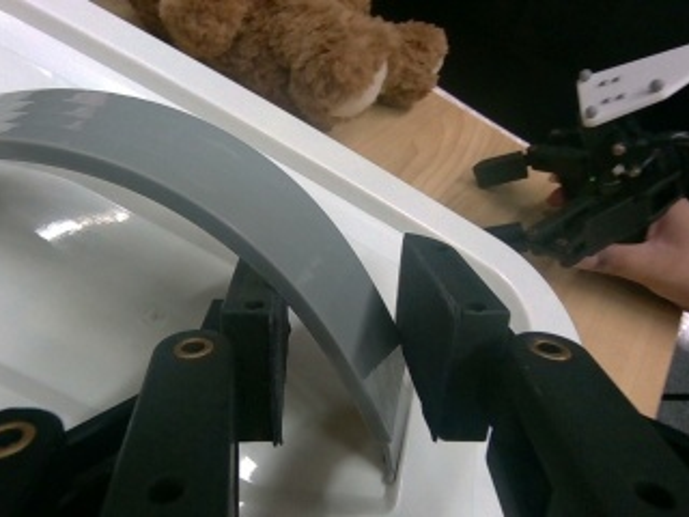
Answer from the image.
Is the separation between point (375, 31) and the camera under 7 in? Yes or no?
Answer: no
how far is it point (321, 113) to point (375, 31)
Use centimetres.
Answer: 6.5 cm
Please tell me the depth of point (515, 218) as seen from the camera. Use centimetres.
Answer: 40.0 cm
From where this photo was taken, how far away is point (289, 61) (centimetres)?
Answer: 32.5 cm
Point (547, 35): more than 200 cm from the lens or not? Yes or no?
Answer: no
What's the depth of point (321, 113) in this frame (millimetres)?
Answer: 306 mm
